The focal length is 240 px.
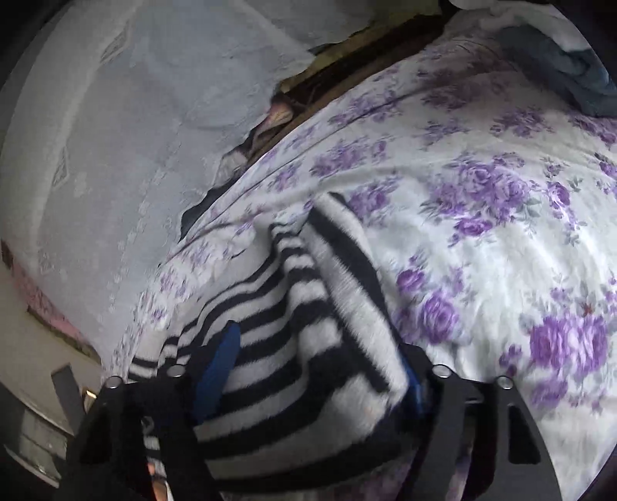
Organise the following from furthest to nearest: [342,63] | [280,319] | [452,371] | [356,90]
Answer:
[342,63] > [356,90] > [280,319] > [452,371]

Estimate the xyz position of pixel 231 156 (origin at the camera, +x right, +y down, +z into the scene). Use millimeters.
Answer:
(-194, -260, 528)

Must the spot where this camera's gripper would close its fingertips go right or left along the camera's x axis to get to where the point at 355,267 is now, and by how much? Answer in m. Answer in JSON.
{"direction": "right", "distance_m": 0.022}

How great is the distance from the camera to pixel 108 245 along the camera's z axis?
589 mm

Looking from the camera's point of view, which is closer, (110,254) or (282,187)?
(282,187)

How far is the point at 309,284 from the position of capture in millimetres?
114

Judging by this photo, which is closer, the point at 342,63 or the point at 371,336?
the point at 371,336

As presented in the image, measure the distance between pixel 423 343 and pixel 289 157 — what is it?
0.955 feet

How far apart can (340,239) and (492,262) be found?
8.4 centimetres

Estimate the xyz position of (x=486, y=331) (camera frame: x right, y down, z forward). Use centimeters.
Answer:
(6.9, 2.8, 7.0)

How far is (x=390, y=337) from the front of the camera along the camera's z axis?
0.084 m

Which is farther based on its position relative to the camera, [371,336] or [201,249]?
[201,249]

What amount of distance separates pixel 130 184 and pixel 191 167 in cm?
21.1

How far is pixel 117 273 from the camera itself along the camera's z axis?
2.148 ft

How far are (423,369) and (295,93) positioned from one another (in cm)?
57.2

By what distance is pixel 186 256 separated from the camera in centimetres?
46.4

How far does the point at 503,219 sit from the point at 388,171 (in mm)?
103

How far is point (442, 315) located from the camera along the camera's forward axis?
0.290 ft

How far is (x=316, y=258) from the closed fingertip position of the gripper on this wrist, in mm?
39

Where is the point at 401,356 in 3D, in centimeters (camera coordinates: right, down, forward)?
(3.4, 3.6, 7.9)

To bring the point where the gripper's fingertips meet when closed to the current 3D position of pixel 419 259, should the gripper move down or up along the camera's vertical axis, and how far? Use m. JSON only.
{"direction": "up", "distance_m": 0.037}

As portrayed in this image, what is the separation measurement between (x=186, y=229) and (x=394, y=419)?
0.711m

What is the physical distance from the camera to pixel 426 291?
0.331 feet

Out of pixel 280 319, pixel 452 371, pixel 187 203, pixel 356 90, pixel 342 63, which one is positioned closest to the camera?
pixel 452 371

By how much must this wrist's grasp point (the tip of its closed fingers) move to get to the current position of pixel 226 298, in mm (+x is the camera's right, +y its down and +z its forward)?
(-70, -5, 58)

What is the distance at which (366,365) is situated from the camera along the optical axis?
7.6 cm

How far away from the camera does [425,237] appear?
0.118 metres
